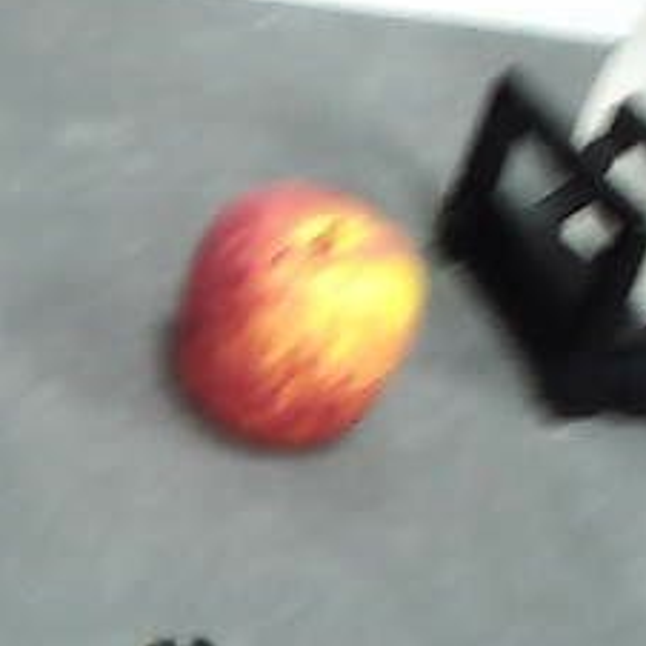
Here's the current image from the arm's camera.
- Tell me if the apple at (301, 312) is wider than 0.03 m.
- yes
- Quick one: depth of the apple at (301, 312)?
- About 14.4 in from the camera.
